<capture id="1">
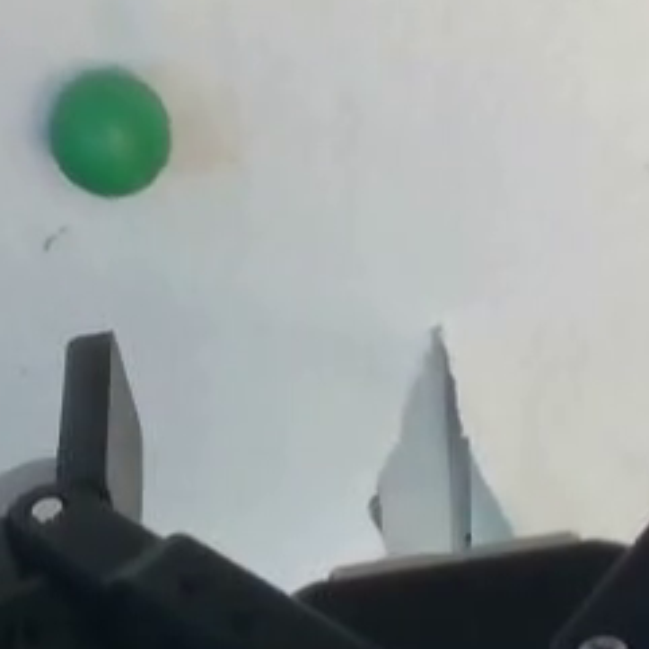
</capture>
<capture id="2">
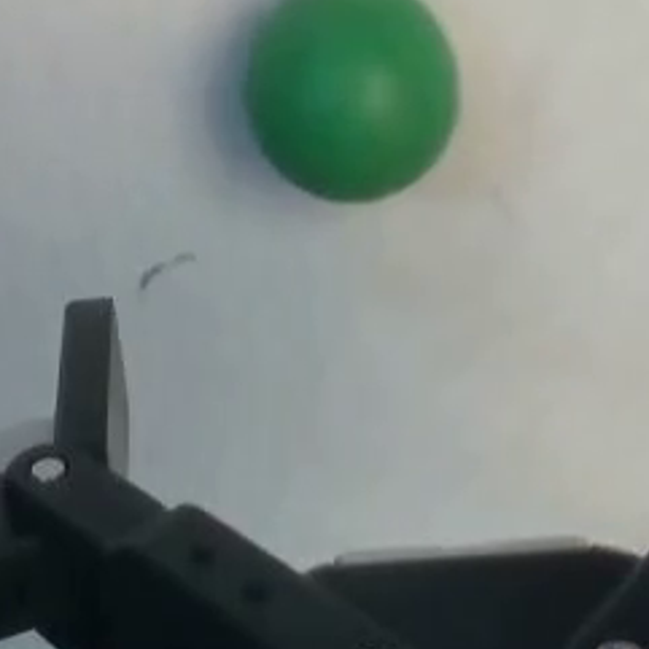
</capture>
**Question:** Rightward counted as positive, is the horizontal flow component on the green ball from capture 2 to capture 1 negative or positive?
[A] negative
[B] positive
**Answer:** [A] negative

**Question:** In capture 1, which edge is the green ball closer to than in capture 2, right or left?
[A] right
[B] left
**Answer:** [B] left

